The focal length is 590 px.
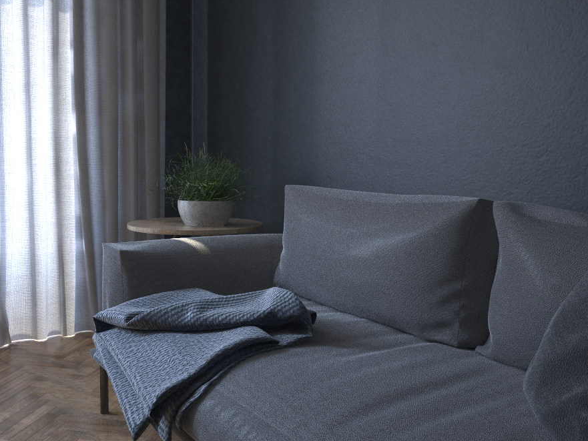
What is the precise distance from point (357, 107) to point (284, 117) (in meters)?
0.49

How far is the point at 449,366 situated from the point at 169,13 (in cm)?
269

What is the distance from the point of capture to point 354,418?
1110 mm

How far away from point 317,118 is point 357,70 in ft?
0.97

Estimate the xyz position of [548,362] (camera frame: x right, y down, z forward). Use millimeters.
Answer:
(417, 233, 985)

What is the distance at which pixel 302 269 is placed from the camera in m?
1.92

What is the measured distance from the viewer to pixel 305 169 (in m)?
2.56

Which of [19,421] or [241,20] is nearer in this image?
[19,421]

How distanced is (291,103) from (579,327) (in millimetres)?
1857

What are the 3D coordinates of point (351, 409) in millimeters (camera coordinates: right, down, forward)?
(109, 360, 1131)

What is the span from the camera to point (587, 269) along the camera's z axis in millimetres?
1175

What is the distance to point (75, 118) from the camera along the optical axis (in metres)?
2.90

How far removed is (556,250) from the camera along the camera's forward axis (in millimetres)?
1243

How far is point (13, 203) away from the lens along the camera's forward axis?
107 inches

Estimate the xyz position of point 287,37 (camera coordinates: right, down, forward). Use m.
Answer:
(-0.03, -0.82, 2.63)

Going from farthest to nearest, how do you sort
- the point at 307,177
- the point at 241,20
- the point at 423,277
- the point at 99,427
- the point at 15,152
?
the point at 241,20 → the point at 15,152 → the point at 307,177 → the point at 99,427 → the point at 423,277

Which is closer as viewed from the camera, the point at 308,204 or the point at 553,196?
the point at 553,196

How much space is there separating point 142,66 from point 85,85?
0.34m

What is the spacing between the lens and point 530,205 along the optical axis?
1438 millimetres

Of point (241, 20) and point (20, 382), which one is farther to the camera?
point (241, 20)

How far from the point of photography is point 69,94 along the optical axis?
2830 mm

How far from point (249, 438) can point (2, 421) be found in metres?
1.22

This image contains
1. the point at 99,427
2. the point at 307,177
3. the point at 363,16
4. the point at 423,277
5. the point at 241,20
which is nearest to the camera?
the point at 423,277
